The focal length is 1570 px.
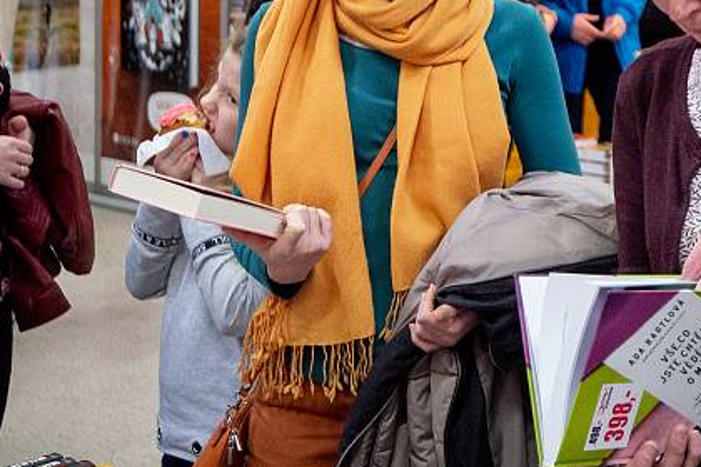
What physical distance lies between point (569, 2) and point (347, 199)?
5.76 m

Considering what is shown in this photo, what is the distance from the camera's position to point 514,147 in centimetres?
234

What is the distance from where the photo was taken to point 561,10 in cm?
771

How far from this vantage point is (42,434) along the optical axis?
4.82 metres

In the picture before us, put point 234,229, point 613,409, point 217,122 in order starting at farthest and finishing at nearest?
point 217,122, point 234,229, point 613,409

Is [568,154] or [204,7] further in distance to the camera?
[204,7]

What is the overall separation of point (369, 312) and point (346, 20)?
415 mm

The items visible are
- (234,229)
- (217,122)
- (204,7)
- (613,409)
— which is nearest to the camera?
(613,409)

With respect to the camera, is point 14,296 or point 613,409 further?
point 14,296

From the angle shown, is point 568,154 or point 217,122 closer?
point 568,154

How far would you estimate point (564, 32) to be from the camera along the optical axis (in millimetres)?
7681

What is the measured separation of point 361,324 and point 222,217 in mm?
398

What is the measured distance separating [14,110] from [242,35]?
0.47 metres

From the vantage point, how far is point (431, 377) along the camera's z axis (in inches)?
84.0

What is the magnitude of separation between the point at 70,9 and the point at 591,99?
112 inches

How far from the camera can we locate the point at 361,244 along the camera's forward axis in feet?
7.23

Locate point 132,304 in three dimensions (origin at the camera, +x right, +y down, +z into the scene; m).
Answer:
(-0.87, 0.28, 6.34)

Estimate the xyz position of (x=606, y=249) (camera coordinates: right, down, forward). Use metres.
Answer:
(0.35, 0.02, 2.12)

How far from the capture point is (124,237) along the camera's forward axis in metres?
7.52

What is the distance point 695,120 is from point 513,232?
0.39 metres

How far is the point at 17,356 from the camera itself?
5675mm

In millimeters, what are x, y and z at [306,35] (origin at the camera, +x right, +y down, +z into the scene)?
(-64, -285, 2260)

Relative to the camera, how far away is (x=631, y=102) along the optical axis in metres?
1.85
